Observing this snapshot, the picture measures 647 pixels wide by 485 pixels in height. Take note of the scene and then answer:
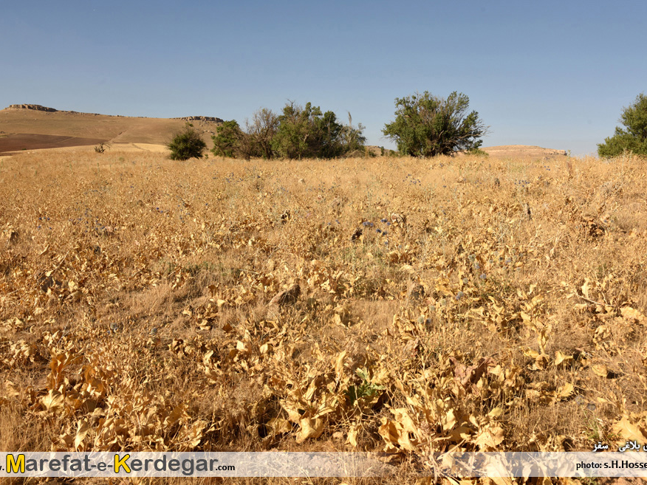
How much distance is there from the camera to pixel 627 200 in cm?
589

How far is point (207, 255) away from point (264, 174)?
5709 millimetres

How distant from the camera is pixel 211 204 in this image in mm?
6884

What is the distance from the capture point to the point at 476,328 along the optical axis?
118 inches

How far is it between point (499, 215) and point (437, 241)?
150 cm

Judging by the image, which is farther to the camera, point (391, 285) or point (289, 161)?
point (289, 161)

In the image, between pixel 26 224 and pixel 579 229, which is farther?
pixel 26 224

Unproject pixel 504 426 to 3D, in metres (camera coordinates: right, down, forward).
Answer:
(1.07, 1.08, 1.97)

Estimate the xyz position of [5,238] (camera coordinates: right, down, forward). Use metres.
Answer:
(-4.54, -0.05, 5.10)

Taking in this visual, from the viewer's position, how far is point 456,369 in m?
2.27

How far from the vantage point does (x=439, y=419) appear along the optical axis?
5.91ft

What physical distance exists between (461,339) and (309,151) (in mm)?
21818

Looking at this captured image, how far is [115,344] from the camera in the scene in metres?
2.51

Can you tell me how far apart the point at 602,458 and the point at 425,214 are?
4.27m

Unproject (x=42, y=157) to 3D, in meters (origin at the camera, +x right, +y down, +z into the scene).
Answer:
(-14.00, -4.25, 17.70)

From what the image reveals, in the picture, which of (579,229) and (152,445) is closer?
(152,445)

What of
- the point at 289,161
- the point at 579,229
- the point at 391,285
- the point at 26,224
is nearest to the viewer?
the point at 391,285

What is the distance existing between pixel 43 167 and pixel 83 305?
511 inches

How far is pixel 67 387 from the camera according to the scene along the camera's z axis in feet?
7.84

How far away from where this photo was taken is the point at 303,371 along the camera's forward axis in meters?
2.38

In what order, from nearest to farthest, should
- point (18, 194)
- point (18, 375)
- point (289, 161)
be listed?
1. point (18, 375)
2. point (18, 194)
3. point (289, 161)

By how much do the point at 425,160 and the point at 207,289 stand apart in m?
11.0

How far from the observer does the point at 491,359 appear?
2.41 metres
